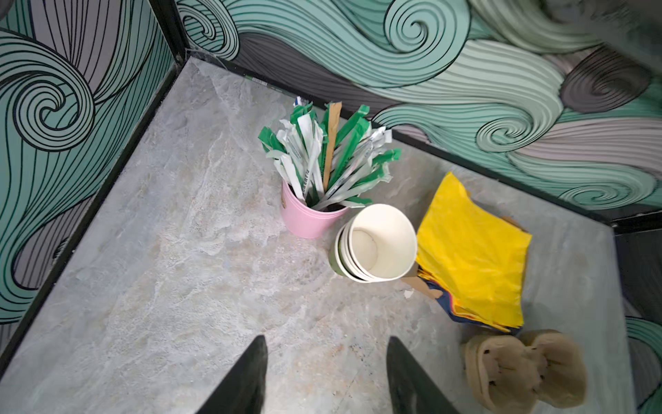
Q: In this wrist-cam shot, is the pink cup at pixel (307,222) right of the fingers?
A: nope
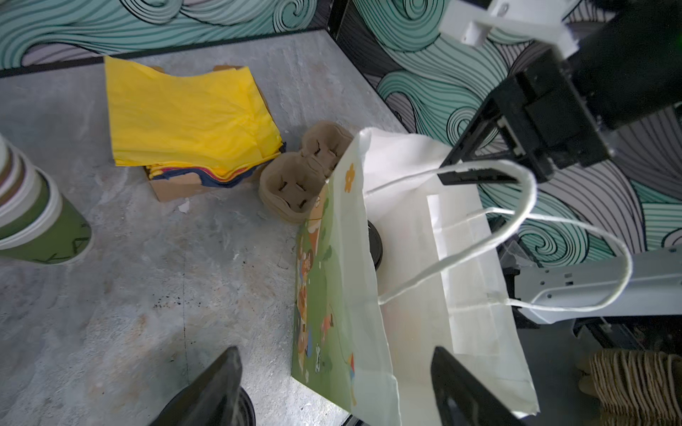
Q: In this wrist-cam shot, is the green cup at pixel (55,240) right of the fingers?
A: nope
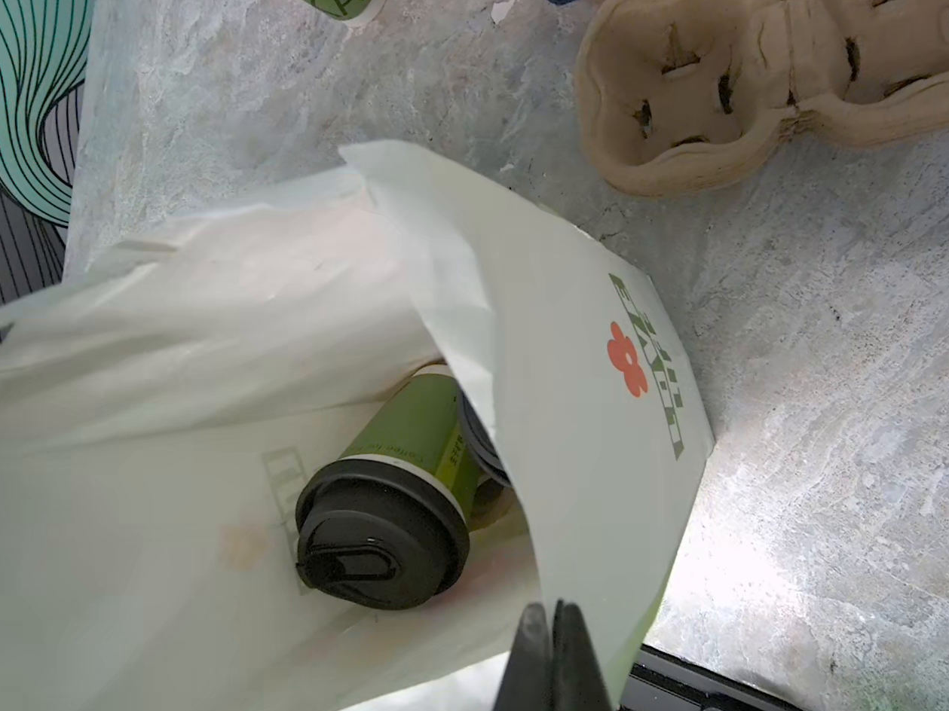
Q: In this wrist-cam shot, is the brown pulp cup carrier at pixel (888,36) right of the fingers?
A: yep
